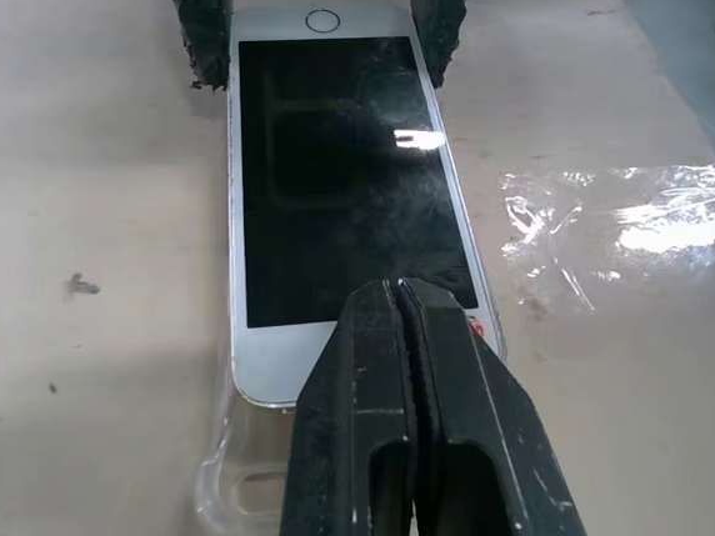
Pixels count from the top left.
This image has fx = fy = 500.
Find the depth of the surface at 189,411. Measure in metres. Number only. 0.101
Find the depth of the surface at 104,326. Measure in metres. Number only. 0.110
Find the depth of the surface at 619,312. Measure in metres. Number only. 0.116
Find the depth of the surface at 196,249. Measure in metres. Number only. 0.120
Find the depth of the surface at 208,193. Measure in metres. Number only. 0.129
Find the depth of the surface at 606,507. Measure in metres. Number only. 0.094
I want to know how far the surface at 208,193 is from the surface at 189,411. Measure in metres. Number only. 0.057
